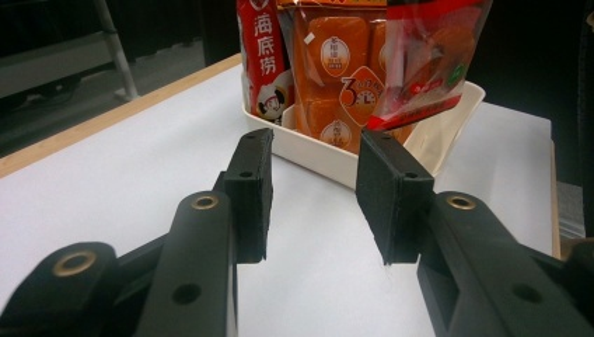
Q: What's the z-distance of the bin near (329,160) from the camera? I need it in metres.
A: Maybe 0.307 m.
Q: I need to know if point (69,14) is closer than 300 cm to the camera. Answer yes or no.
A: Yes
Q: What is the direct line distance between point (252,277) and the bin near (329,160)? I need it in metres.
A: About 0.133 m apart.
